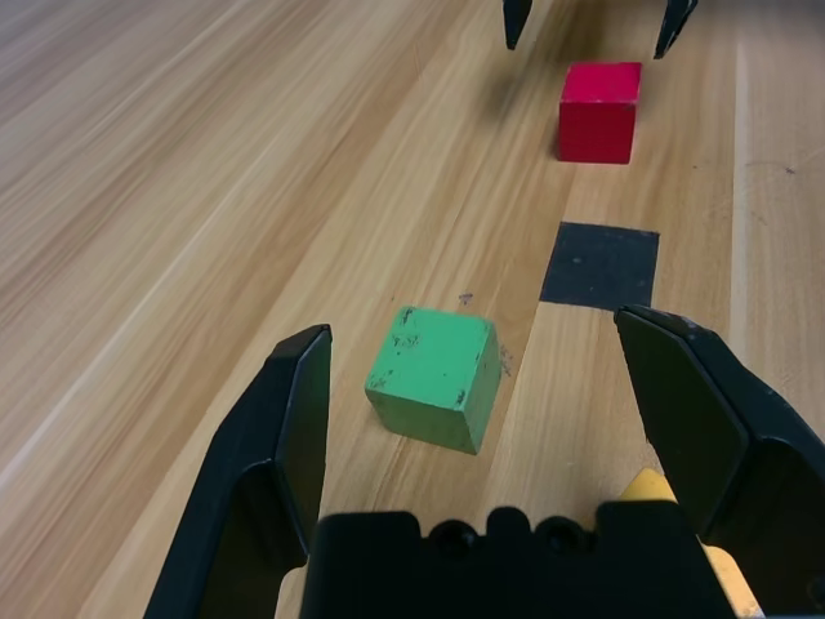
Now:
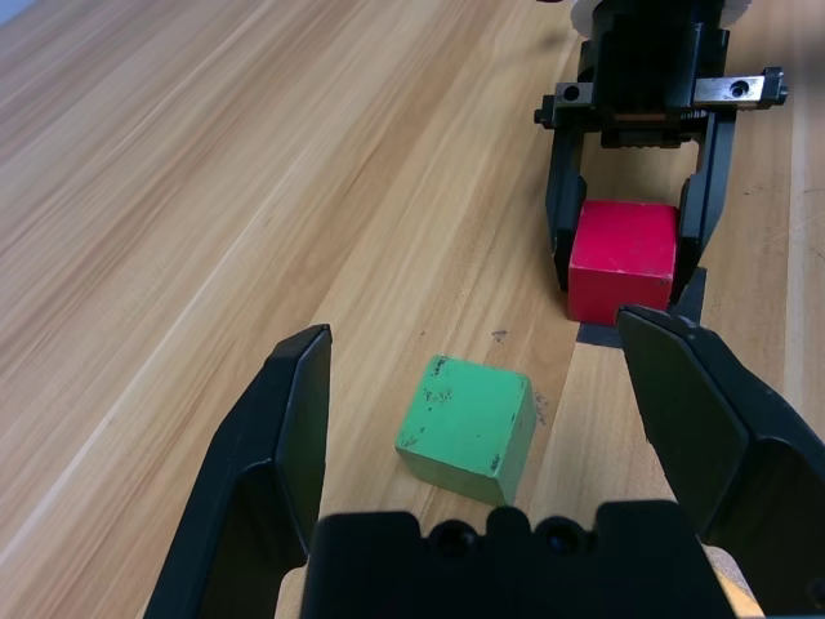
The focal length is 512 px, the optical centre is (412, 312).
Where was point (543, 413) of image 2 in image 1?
[508, 366]
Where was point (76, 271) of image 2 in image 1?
[43, 252]
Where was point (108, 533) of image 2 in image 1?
[74, 498]
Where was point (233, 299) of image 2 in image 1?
[205, 274]
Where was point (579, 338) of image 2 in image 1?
[542, 297]
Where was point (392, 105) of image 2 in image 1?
[362, 94]
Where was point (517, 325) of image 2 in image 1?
[483, 288]
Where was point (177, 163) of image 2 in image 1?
[148, 149]
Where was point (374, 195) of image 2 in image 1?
[345, 175]
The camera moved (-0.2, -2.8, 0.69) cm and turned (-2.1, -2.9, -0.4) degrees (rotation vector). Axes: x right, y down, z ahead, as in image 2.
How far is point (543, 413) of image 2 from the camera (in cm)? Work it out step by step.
In image 1: (508, 366)
Lens distortion: small
Without the rotation = (508, 366) rotated by (2.1, 2.9, 0.4) degrees = (534, 348)
Parallax in y = 348 − 413 = -65 px
Pixels from centre = 348 − 312 = 36 px
Depth = (focal length × move down − pixels from centre × move ahead) ÷ parallax = (512 × (-2.8) − 36 × 0.69) ÷ (-65) = (-1433.6 − 24.84) ÷ (-65) = -1458.44 ÷ (-65) = 22.4 cm
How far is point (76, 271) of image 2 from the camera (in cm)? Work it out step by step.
In image 1: (43, 252)
Lens distortion: small
Without the rotation = (43, 252) rotated by (2.1, 2.9, 0.4) degrees = (80, 233)
Parallax in y = 233 − 271 = -38 px
Pixels from centre = 233 − 312 = -79 px
Depth = (focal length × move down − pixels from centre × move ahead) ÷ parallax = (512 × (-2.8) − (-79) × 0.69) ÷ (-38) = (-1433.6 − (-54.51)) ÷ (-38) = -1379.09 ÷ (-38) = 36.3 cm
